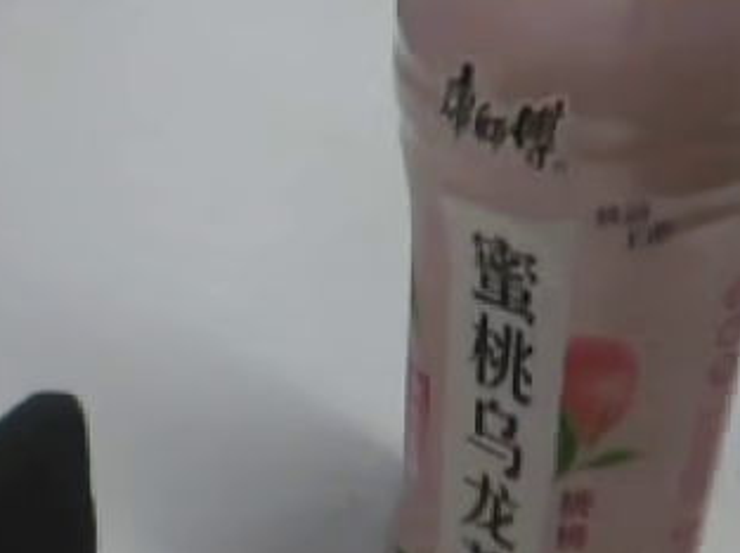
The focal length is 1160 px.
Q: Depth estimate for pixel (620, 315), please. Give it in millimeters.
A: Somewhere near 173 mm.
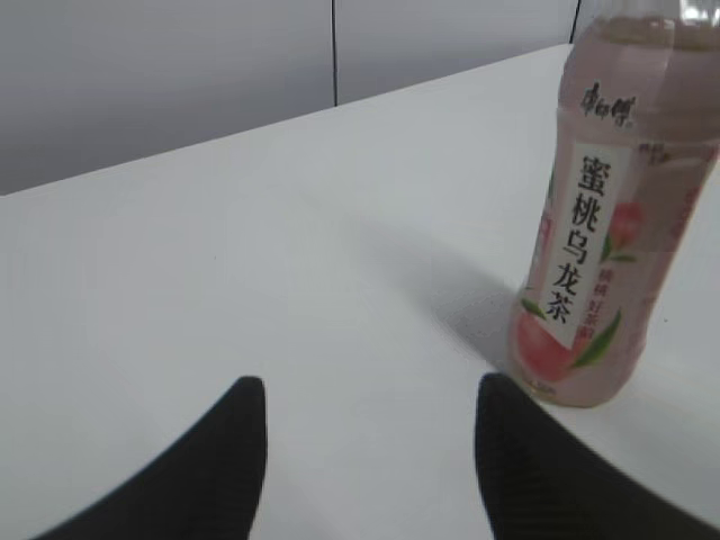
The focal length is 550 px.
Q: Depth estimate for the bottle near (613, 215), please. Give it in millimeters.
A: Somewhere near 220 mm.
